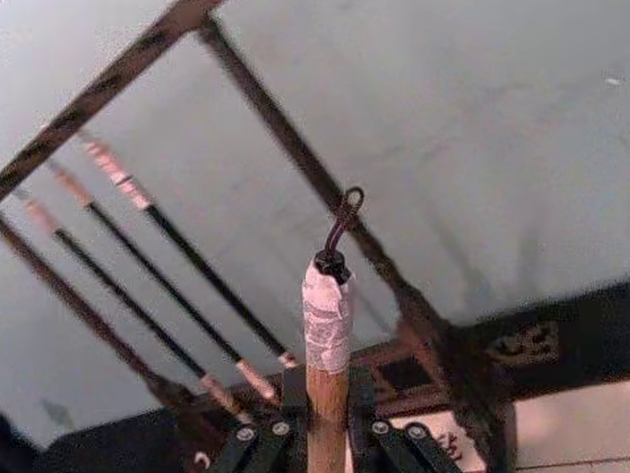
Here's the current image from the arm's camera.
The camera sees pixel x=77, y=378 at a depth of 0.764 metres.
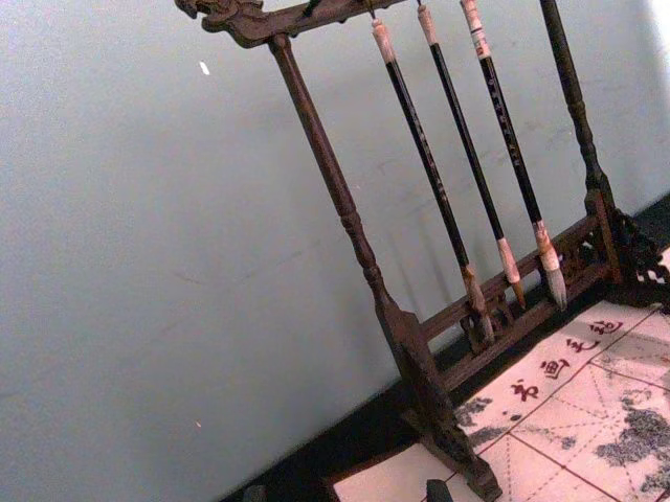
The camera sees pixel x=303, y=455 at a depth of 0.316 metres.
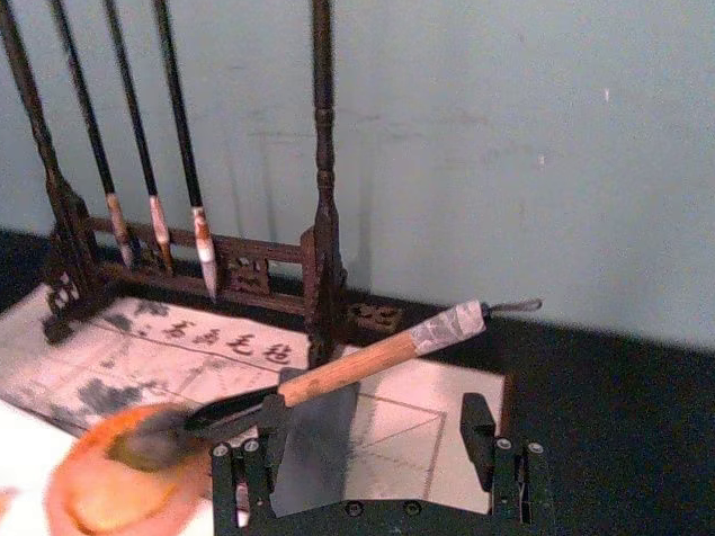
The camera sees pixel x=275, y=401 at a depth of 0.156 metres.
